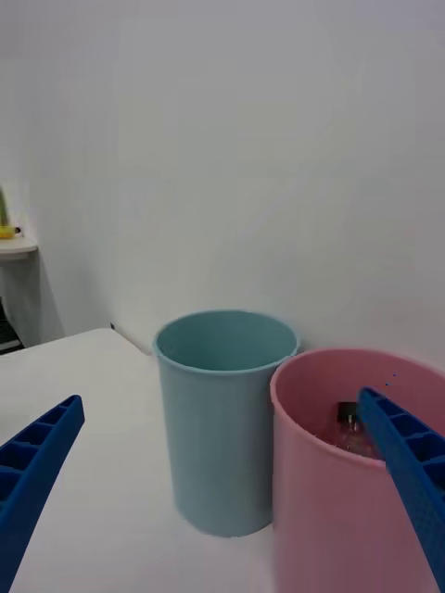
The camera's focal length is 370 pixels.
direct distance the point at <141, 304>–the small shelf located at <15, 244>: 41.2 inches
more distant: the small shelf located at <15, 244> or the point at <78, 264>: The small shelf located at <15, 244>
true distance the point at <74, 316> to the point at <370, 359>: 45.6 inches
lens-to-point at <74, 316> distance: 51.6 inches
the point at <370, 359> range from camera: 14.6 inches
